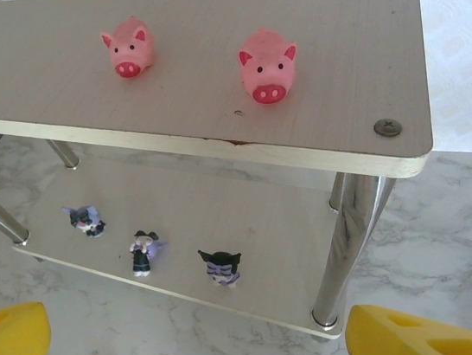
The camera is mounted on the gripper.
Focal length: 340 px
Where would the dark purple-and-white figurine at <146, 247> land, bottom or top, once the image is given a quarter-turn clockwise?
[A] bottom
[B] top
[B]
Which of the two gets the larger horizontal pixel coordinate, the dark purple-and-white figurine or the pink pig toy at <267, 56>?
[A] the pink pig toy
[B] the dark purple-and-white figurine
[A]
Is there more horizontal room between the top board at <17, 67> and the right edge of the photo than between it and the left edge?
[A] yes
[B] no
[A]
